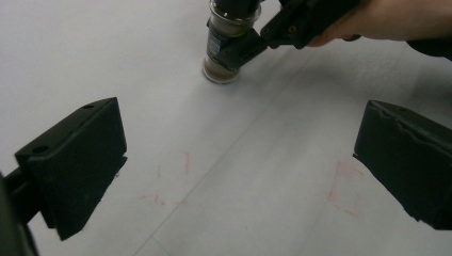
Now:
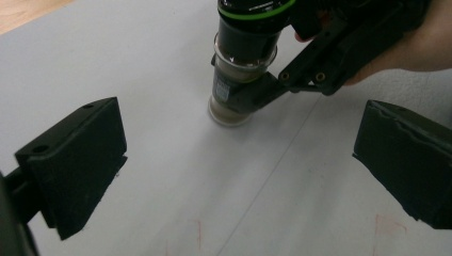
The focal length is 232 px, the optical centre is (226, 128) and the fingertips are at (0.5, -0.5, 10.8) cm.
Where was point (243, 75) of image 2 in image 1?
[232, 29]
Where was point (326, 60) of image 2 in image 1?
[297, 16]
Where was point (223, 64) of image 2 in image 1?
[216, 20]
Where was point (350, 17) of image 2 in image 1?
out of view
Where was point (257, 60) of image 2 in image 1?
[244, 16]
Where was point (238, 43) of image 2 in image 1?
[228, 0]
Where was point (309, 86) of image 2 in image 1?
[284, 39]
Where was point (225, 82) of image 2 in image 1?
[217, 37]
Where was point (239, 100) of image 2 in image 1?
[227, 53]
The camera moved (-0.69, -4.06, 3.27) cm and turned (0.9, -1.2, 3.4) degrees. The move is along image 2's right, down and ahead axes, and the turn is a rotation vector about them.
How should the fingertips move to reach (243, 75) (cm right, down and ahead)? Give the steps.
Match in image 1: (232, 29)
Lens distortion: small
Corrected for the turn = (232, 29) rotated by (-0.9, 1.2, -3.4) degrees = (231, 33)
Shift in y = 33 − 75 = -42 px
Pixels from centre = 33 − 128 = -95 px
Depth = (focal length × move down − pixels from centre × move ahead) / shift = (232 × (-4.06) − (-95) × 3.27) / (-42) = (-941.92 − (-310.65)) / (-42) = -631.27 / (-42) = 15.0 cm
Right of the camera = (x − centre x) × depth / focal length = (243 − 226) × 15.0 / 232 = 1.1 cm
Down from the camera = (y − centre y) × depth / focal length = (75 − 128) × 15.0 / 232 = -3.4 cm
From the fingertips = (right, down, depth) − fingertips = (1.1, -3.4, 15.0) − (0.5, -0.5, 10.8) = (0.6, -2.9, 4.2) cm
Would the fingertips close on that exact spot? no
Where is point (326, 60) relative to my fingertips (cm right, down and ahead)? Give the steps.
Match in image 1: (297, 16)
Lens distortion: small
Corrected for the turn = (297, 16) rotated by (-0.9, 1.2, -3.4) degrees = (295, 16)
Shift in y = 16 − 60 = -44 px
Pixels from centre = 16 − 128 = -112 px
Depth = (focal length × move down − pixels from centre × move ahead) / shift = (232 × (-4.06) − (-112) × 3.27) / (-44) = (-941.92 − (-366.24)) / (-44) = -575.68 / (-44) = 13.1 cm
Right of the camera = (x − centre x) × depth / focal length = (326 − 226) × 13.1 / 232 = 5.6 cm
Down from the camera = (y − centre y) × depth / focal length = (60 − 128) × 13.1 / 232 = -3.8 cm
From the fingertips = (right, down, depth) − fingertips = (5.6, -3.8, 13.1) − (0.5, -0.5, 10.8) = (5.1, -3.3, 2.3) cm
Would the fingertips close on that exact spot? no
